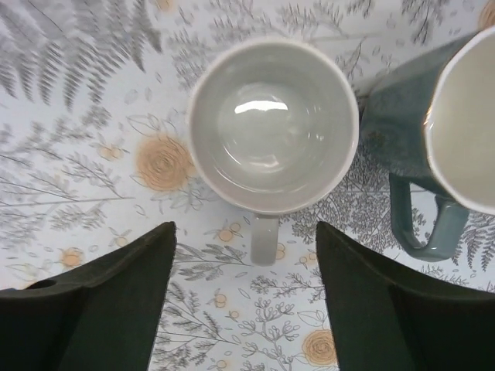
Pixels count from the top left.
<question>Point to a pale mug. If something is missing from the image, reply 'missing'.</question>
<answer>[272, 124]</answer>
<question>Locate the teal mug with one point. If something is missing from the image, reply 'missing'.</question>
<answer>[464, 116]</answer>
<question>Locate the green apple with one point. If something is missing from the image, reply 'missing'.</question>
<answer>missing</answer>
